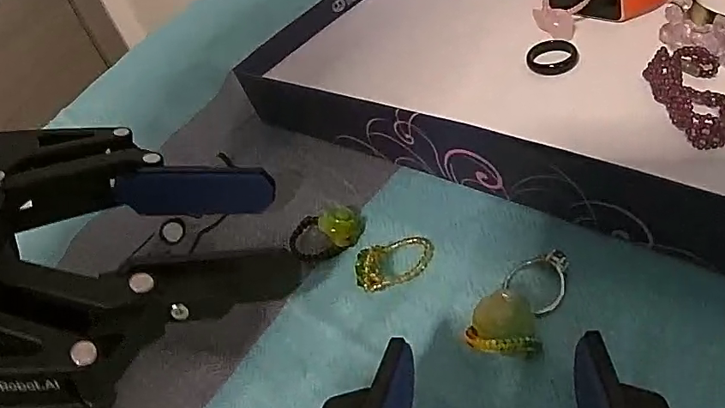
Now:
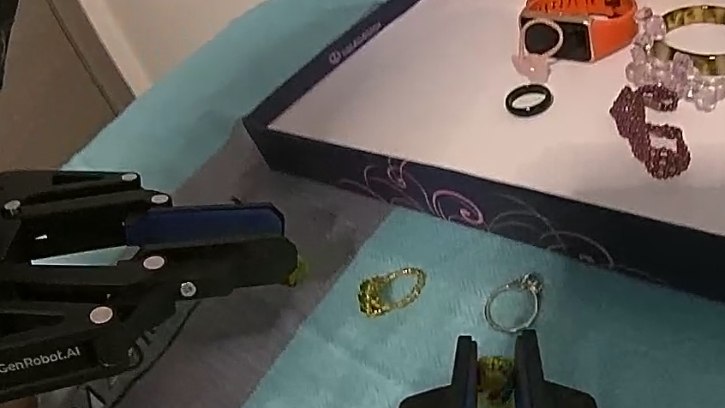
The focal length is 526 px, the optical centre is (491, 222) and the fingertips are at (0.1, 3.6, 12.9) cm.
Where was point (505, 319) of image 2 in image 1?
[527, 301]
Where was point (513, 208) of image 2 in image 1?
[539, 172]
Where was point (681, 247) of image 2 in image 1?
out of view
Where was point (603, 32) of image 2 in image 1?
out of view
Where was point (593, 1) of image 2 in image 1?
out of view
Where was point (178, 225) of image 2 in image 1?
[167, 190]
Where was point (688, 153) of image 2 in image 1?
out of view
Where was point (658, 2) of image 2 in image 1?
out of view
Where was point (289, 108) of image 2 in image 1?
[286, 57]
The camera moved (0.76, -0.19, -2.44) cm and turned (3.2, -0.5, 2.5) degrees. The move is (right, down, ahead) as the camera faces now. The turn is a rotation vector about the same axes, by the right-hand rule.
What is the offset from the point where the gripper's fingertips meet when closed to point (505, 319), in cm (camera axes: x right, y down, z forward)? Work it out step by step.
In image 1: (527, 301)
Lens distortion: small
Corrected for the turn = (527, 301) rotated by (-3.2, 0.5, -2.5) degrees = (536, 330)
Shift in x = 536 − 505 = 31 px
Pixels from centre = 536 − 491 = 45 px
Depth = (focal length × move right − pixels from centre × move ahead) ÷ shift = (526 × 0.76 − 45 × (-2.44)) ÷ 31 = (399.76 − (-109.8)) ÷ 31 = 509.56 ÷ 31 = 16.4 cm
Right of the camera = (x − centre x) × depth ÷ focal length = (505 − 491) × 16.4 ÷ 526 = 0.4 cm
Down from the camera = (y − centre y) × depth ÷ focal length = (319 − 222) × 16.4 ÷ 526 = 3.0 cm
Offset = (right, down, depth) − fingertips = (0.4, 3.0, 16.4) − (0.1, 3.6, 12.9) = (0.3, -0.6, 3.5) cm
Would closing now pinch that exact spot? no
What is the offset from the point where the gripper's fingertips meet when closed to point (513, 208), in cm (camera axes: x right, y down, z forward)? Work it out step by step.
In image 1: (539, 172)
Lens distortion: small
Corrected for the turn = (539, 172) rotated by (-3.2, 0.5, -2.5) degrees = (542, 199)
Shift in x = 542 − 513 = 29 px
Pixels from centre = 542 − 491 = 51 px
Depth = (focal length × move right − pixels from centre × move ahead) ÷ shift = (526 × 0.76 − 51 × (-2.44)) ÷ 29 = (399.76 − (-124.44)) ÷ 29 = 524.2 ÷ 29 = 18.1 cm
Right of the camera = (x − centre x) × depth ÷ focal length = (513 − 491) × 18.1 ÷ 526 = 0.8 cm
Down from the camera = (y − centre y) × depth ÷ focal length = (208 − 222) × 18.1 ÷ 526 = -0.5 cm
Offset = (right, down, depth) − fingertips = (0.8, -0.5, 18.1) − (0.1, 3.6, 12.9) = (0.7, -4.1, 5.2) cm
Would closing now pinch that exact spot? no
